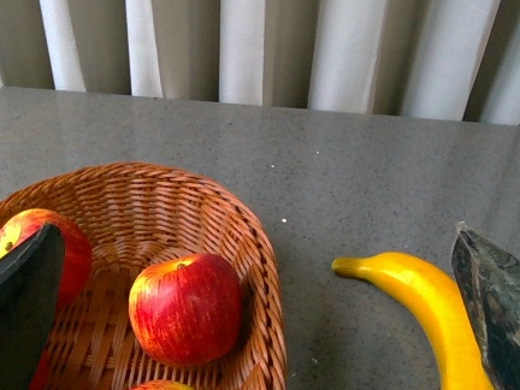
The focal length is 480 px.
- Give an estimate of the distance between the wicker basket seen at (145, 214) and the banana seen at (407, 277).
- 226 mm
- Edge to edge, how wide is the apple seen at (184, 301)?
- 71 mm
